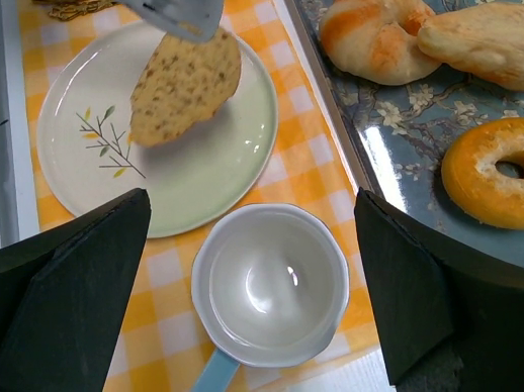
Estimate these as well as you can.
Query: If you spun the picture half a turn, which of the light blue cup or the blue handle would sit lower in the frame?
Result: the light blue cup
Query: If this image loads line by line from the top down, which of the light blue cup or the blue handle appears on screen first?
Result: the light blue cup
